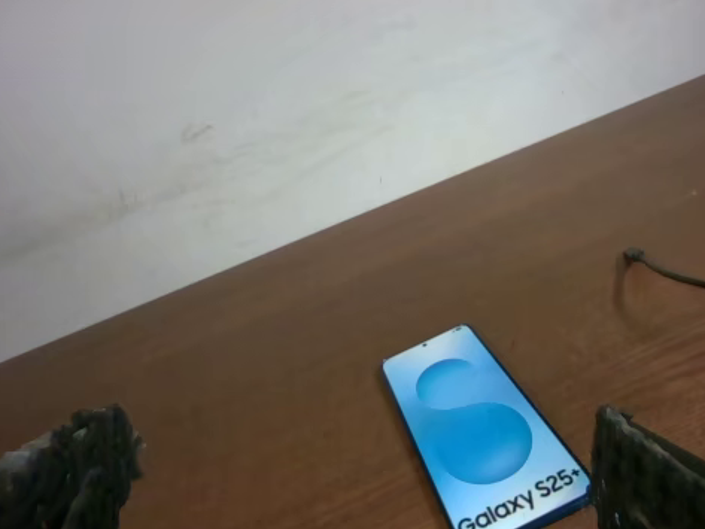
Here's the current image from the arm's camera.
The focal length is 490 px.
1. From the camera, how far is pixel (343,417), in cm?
The depth is 34.4 centimeters.
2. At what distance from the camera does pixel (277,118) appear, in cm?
Approximately 57.2 centimeters.
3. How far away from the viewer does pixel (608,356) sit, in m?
About 0.306 meters.
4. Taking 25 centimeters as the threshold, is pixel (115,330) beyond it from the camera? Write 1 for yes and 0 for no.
1
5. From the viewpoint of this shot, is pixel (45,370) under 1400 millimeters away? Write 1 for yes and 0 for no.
1
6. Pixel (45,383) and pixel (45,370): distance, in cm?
I get 3.5 centimeters.
